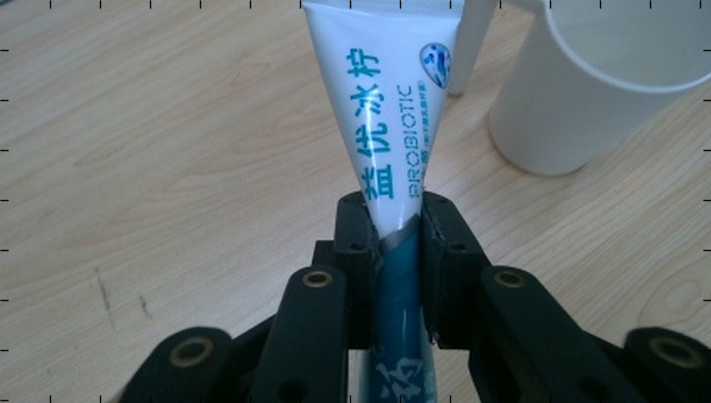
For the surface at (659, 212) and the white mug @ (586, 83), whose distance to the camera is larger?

The surface at (659, 212).

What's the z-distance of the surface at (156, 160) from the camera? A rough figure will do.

255 mm.

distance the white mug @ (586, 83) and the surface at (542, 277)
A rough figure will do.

115 mm.

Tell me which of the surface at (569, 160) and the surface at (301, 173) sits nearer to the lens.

The surface at (569, 160).

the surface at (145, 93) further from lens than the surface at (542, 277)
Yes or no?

Yes.

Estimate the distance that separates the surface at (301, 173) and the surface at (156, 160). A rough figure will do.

105 mm.

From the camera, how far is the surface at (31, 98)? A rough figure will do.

279 mm.

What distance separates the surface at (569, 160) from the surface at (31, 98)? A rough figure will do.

383 mm.

